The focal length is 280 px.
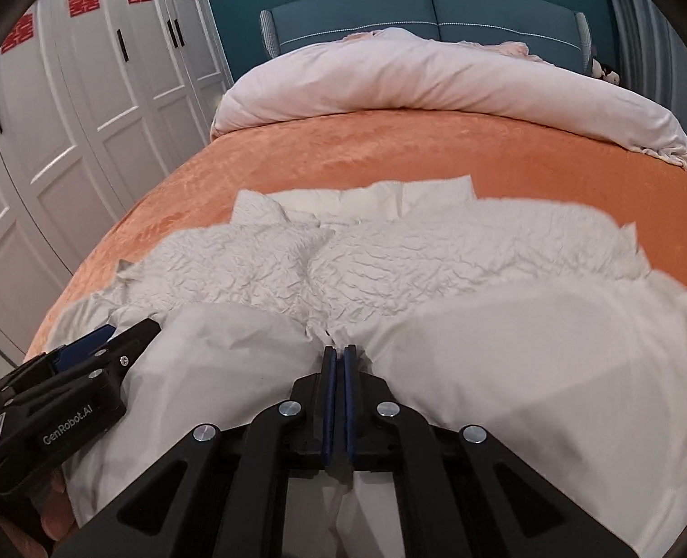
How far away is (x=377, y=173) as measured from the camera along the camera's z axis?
364mm

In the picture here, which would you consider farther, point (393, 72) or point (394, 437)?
point (393, 72)

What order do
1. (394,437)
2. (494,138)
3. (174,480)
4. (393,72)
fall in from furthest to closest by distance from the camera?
1. (393,72)
2. (494,138)
3. (394,437)
4. (174,480)

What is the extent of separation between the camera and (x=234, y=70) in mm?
1374

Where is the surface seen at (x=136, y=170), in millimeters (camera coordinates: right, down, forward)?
(-1063, -568, 1058)

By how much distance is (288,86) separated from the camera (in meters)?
0.635

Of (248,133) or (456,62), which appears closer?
(456,62)

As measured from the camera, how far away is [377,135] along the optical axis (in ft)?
1.574

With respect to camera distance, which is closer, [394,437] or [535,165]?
[394,437]

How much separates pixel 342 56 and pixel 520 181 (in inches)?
22.94

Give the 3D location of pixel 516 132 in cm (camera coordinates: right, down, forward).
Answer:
(35.3, -30.1, 42.9)

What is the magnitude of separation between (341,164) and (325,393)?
0.386 m

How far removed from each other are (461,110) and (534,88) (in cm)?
20.6

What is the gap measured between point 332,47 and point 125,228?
2.309 ft

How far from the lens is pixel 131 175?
1031mm

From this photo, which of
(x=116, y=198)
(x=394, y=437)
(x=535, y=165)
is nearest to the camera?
(x=394, y=437)

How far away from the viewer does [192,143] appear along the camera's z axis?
1435 mm

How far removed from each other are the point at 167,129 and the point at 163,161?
21.4cm

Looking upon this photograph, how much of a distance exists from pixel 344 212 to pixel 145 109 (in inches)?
61.87

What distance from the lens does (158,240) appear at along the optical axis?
369mm

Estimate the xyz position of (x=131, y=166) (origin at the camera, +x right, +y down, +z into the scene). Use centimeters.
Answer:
(-107.3, -58.0, 102.5)

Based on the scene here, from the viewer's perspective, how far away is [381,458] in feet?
0.204

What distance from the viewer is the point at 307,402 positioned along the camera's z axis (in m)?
0.082
